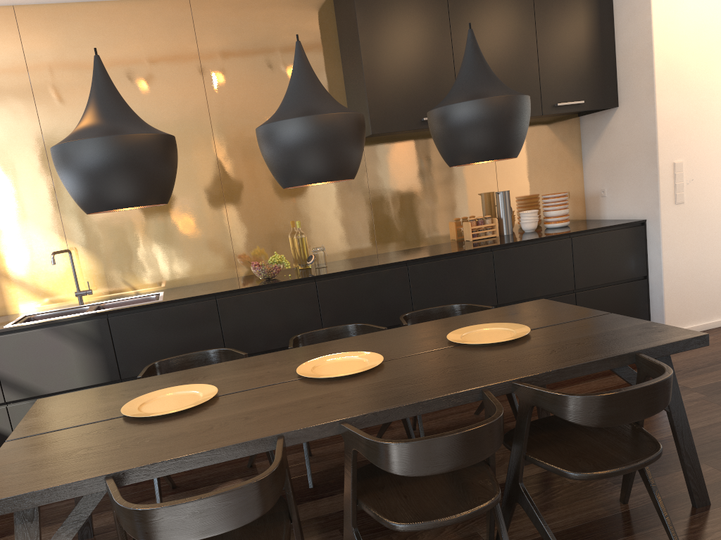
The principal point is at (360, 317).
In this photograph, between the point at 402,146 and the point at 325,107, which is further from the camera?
the point at 402,146

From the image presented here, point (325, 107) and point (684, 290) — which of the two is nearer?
point (325, 107)

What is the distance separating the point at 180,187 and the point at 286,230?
31.1 inches

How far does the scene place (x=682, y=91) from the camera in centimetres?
436

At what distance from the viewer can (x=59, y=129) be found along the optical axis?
13.3ft

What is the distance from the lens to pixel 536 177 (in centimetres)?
507

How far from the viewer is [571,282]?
450cm

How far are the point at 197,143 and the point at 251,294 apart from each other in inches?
48.5

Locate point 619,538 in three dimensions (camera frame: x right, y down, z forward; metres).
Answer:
(0.94, 0.81, 2.27)

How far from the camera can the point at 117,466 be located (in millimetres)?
1801

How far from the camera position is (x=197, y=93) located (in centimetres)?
425

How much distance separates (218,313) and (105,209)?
182cm

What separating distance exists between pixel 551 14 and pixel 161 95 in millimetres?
2770

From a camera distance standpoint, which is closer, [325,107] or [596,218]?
[325,107]

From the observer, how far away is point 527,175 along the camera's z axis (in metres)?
5.05

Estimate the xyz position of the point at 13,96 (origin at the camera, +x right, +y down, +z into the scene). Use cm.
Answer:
(-220, -140, 395)

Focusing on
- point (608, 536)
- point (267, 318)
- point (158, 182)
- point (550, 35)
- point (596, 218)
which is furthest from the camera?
point (596, 218)

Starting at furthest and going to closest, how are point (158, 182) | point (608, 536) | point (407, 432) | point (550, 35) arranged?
point (550, 35)
point (407, 432)
point (608, 536)
point (158, 182)

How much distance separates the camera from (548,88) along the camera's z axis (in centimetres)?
447

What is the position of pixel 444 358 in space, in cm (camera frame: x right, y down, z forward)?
(33, 17, 244)

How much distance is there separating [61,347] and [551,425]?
275 cm

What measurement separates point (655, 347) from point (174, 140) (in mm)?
1859

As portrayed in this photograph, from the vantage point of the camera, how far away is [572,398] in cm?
189
